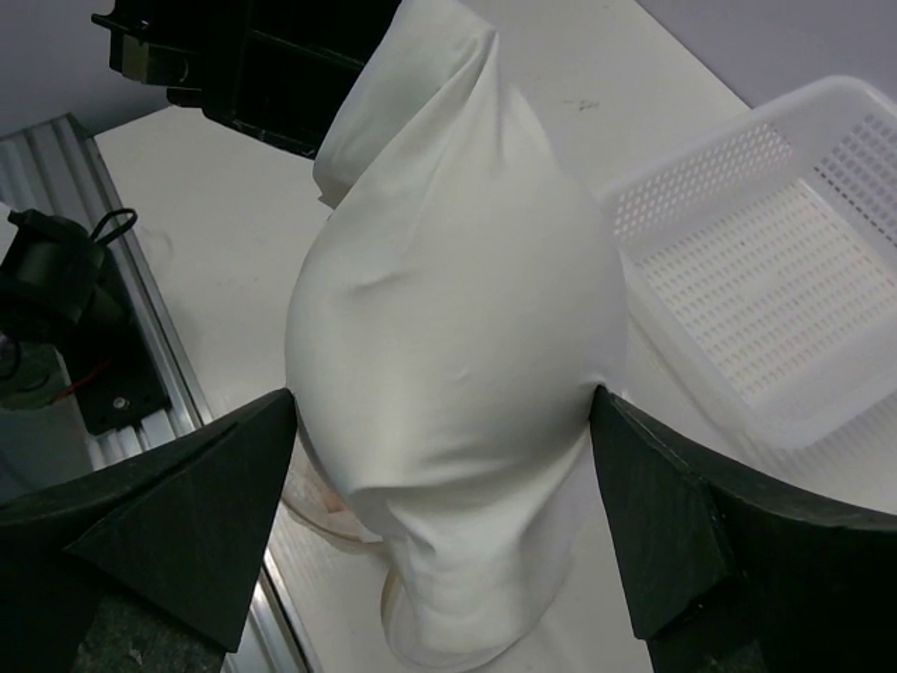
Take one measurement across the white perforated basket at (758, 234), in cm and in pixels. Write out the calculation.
Actual size ≈ 27.4 cm
Edges: (719, 129), (870, 406)
Size in pixels = √((870 − 719)² + (406 − 129)²) = 315 px
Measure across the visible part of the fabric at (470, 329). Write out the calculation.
Actual size ≈ 8.7 cm
Edges: (293, 298), (624, 357)
Size in pixels = √((624 − 293)² + (357 − 298)²) = 336 px
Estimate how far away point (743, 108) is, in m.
0.67
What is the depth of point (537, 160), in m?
0.13
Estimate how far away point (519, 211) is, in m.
0.13
